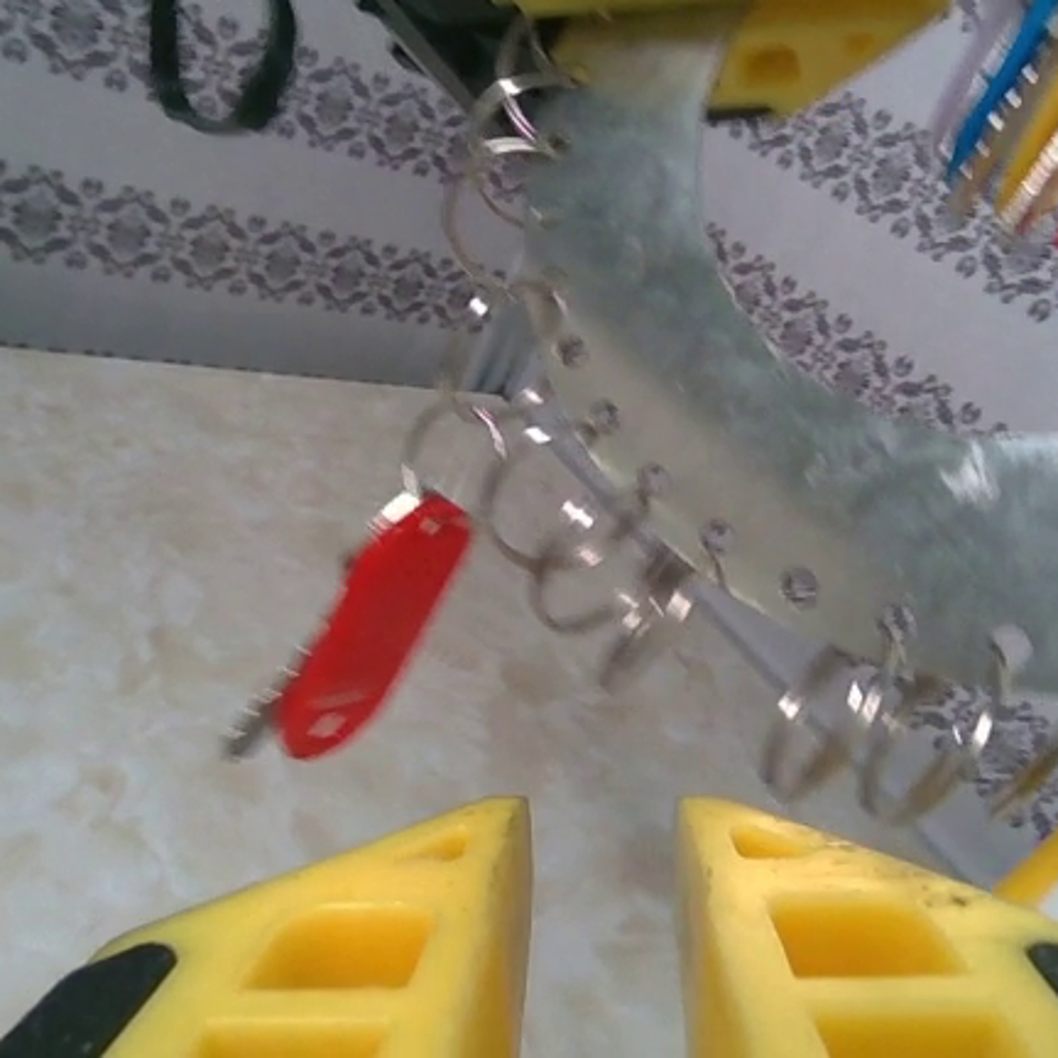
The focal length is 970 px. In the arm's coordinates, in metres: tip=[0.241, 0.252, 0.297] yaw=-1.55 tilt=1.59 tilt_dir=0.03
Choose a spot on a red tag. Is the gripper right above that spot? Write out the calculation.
Red tag: pixel (400, 574)
Spot straight below the gripper: below the image
Error right in the image ≈ -0.027 m
Error up in the image ≈ 0.052 m
Image right, in the arm's axes = (cos(yaw), sin(yaw)) = (cos(-1.55), sin(-1.55)) = (0.021, -1.000)
Image up, in the arm's axes = (-sin(yaw), cos(yaw)) = (1.000, 0.021)
Move = error right × image right + error up × image up = -0.027 × (0.021, -1.000) + 0.052 × (1.000, 0.021) = (0.051, 0.028) m
New position = tip + move = (0.241, 0.252) + (0.051, 0.028) = (0.292, 0.280) m
Length of the move = √(0.051² + 0.028²) = 0.058 m
Lined up (within 0.02 m)? 0.058 ≥ 0.02, so no
